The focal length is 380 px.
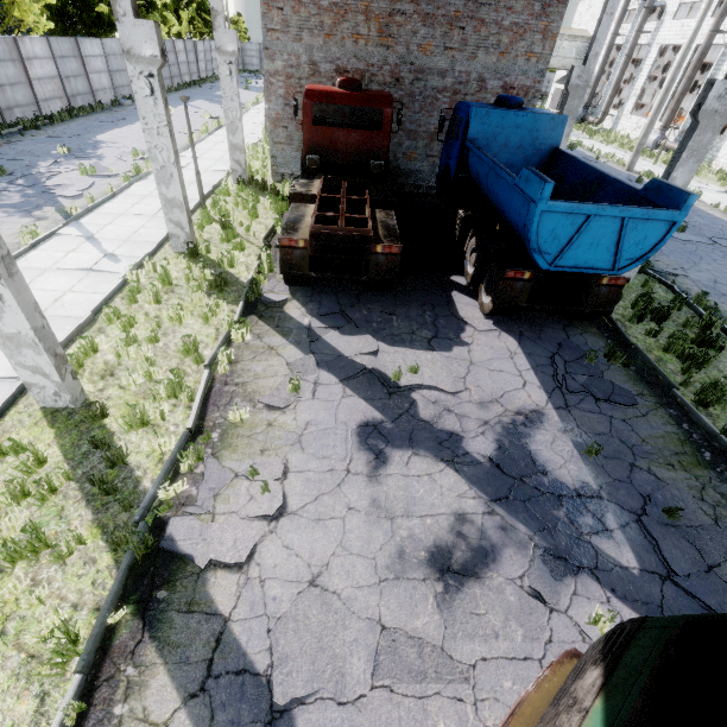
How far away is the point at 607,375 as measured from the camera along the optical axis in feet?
26.1

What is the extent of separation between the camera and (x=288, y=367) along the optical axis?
7318mm

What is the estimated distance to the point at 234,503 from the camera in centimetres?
510

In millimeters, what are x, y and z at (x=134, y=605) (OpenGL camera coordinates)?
(-2499, -2644, -4093)

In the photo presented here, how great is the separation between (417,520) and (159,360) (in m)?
5.48

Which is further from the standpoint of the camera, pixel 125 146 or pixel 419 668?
pixel 125 146

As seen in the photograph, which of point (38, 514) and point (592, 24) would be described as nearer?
point (38, 514)

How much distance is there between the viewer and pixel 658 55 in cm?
3396

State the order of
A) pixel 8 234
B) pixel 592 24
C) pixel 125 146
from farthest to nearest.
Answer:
pixel 592 24 > pixel 125 146 > pixel 8 234

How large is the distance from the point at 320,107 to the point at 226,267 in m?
9.31

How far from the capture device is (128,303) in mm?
8530

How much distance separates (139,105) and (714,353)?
1434cm

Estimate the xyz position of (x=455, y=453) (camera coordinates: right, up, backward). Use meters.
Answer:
(1.47, -1.44, -6.07)

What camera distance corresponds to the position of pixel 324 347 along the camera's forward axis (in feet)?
25.9

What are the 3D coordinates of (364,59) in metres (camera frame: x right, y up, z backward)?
(0.02, 11.22, -14.22)

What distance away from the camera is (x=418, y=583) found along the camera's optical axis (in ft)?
14.8

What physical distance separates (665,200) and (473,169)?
205 inches

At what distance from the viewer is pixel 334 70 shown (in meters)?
14.4

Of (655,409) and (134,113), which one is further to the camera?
(134,113)

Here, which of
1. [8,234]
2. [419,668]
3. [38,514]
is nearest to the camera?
[419,668]

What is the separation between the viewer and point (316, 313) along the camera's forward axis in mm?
8881

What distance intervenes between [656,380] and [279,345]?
787 centimetres

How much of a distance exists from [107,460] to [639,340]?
11021mm
